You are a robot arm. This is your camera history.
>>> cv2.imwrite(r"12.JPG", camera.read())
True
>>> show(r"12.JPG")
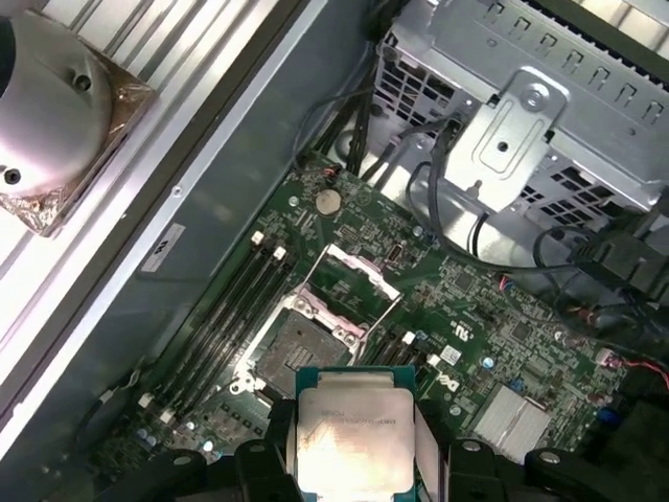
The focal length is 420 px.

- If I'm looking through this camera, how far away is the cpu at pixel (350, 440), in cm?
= 15.2
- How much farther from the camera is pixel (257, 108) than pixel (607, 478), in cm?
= 9.9
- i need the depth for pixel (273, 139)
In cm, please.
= 25.7
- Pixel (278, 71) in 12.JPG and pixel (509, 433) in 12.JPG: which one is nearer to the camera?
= pixel (278, 71) in 12.JPG
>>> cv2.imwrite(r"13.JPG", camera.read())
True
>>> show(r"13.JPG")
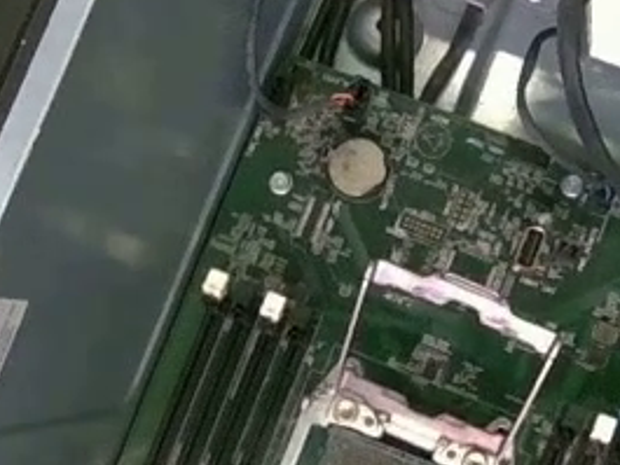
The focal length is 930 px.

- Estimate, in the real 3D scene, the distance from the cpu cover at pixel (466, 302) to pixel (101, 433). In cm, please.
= 12.6
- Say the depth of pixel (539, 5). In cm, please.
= 33.4
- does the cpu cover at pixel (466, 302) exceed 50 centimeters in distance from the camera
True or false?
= false
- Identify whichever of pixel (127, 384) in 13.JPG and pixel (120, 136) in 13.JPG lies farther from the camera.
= pixel (127, 384) in 13.JPG
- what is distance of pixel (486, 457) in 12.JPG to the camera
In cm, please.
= 10.6
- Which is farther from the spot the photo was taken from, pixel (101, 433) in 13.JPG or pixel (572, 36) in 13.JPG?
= pixel (101, 433) in 13.JPG
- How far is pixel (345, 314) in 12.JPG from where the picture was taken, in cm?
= 32.3
